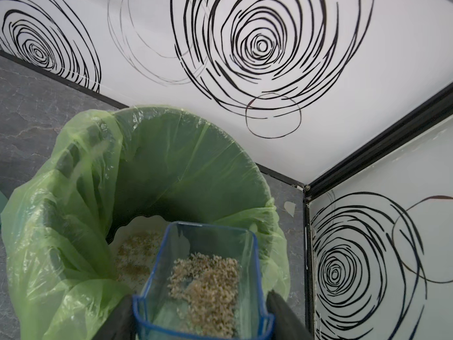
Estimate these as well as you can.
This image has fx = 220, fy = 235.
Relative to the jaws, the side-to-side position of the green-bagged bin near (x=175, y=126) is 3.1 cm to the left.
Along the tool axis, the green-bagged bin sits beyond the tool tip by 18.3 cm.
